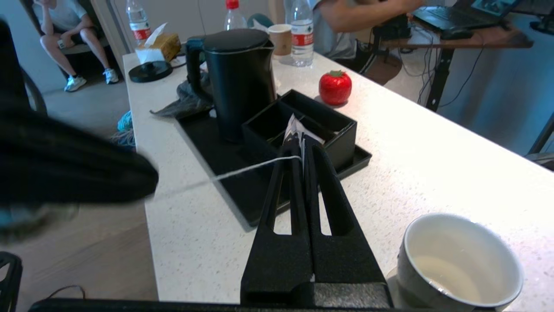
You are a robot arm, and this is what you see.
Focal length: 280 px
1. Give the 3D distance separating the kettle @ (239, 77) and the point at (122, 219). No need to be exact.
Looks like 141 centimeters.
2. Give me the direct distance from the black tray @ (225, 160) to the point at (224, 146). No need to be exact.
I get 5 centimeters.
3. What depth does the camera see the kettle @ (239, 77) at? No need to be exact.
Depth: 48 centimeters.
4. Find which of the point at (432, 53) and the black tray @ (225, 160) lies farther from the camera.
The point at (432, 53), I'd say.
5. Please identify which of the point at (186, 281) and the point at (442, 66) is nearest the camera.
The point at (186, 281), by the look of it.
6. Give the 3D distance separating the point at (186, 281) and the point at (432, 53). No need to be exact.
About 142 centimeters, straight-line.
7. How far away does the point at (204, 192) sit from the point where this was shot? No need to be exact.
I'd estimate 47 centimeters.
